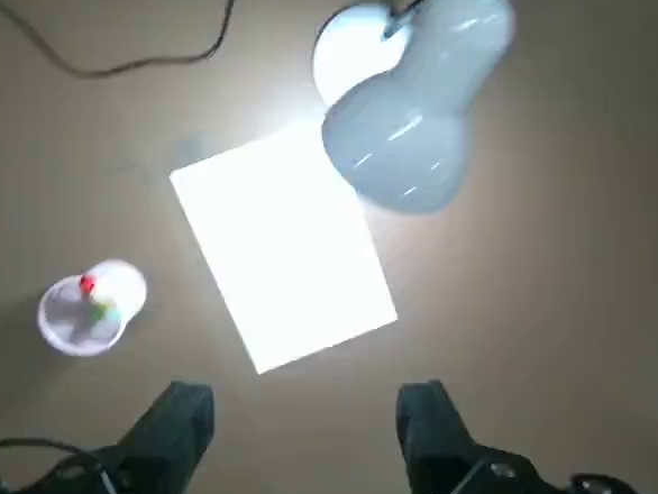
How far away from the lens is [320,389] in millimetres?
632

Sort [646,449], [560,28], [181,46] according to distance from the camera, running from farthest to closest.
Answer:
[646,449] → [560,28] → [181,46]

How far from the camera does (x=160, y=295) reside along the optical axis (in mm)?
582

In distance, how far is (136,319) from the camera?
0.583 meters

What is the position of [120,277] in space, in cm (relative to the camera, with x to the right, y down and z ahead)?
(-25.6, 3.8, 53.6)

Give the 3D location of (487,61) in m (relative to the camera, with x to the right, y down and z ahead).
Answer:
(0.093, -0.109, 0.254)

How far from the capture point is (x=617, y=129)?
614 mm

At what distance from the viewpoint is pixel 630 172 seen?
628mm

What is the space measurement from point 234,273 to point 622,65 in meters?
0.612

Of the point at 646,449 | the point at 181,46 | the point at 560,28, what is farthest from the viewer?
the point at 646,449

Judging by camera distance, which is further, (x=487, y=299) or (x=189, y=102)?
(x=487, y=299)

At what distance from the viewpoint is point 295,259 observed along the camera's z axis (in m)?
0.595

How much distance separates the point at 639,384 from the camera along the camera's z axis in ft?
2.276

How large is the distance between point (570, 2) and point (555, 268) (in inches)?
14.43

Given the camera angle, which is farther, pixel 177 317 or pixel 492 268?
pixel 492 268

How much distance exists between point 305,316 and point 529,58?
1.528 ft

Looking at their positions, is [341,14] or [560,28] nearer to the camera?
[341,14]

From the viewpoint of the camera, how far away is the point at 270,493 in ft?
2.137

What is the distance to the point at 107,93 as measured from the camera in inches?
20.98

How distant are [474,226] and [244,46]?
38.9cm

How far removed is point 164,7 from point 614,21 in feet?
1.941

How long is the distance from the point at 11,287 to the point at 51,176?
15.4 centimetres

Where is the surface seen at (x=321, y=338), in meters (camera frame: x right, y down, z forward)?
(-0.010, 0.131, 0.619)
